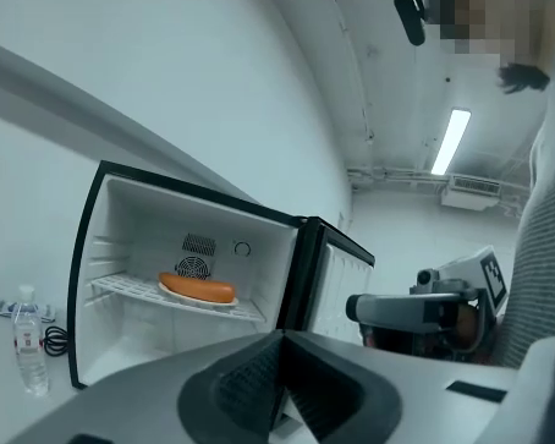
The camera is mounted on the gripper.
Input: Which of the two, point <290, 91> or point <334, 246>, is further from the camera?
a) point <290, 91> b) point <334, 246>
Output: a)
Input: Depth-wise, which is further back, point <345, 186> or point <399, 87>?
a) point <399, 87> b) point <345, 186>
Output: b)
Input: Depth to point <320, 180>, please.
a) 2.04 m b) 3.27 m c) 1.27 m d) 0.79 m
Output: a)
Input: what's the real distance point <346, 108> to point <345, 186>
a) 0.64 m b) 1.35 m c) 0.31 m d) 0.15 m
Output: b)
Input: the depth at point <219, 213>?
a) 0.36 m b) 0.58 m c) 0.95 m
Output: a)
